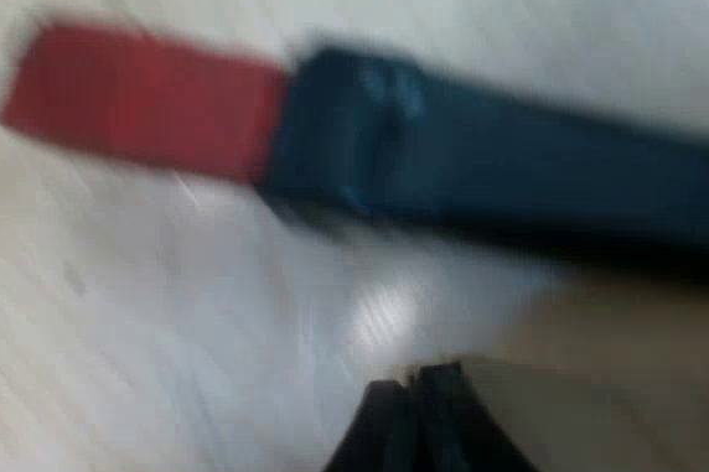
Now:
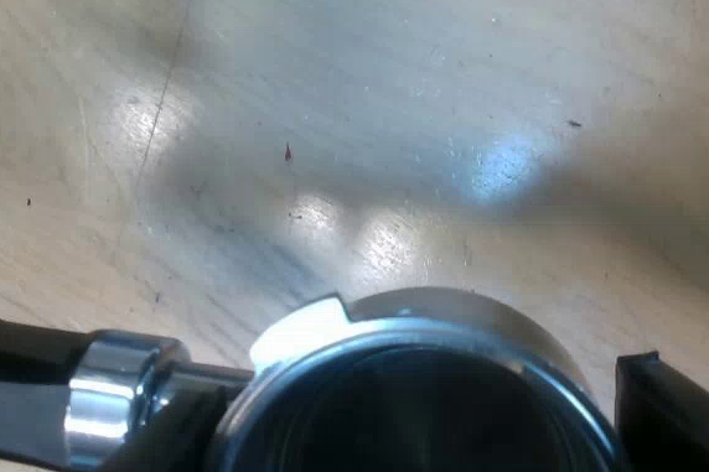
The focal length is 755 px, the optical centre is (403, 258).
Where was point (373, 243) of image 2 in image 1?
out of view
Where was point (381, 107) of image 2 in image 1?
out of view
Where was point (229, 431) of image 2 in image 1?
out of view
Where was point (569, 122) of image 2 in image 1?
out of view
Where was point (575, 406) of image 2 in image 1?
moved
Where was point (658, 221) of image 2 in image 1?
out of view
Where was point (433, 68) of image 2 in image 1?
out of view
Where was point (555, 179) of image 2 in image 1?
out of view
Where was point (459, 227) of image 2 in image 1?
out of view
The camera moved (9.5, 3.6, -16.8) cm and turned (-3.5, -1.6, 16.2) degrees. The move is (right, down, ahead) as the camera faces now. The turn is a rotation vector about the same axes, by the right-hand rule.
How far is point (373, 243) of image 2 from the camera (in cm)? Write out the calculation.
In image 1: out of view, so can't triangulate
Depth ≈ 27.8 cm
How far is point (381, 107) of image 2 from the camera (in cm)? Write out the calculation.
In image 1: out of view, so can't triangulate
Depth ≈ 26.8 cm
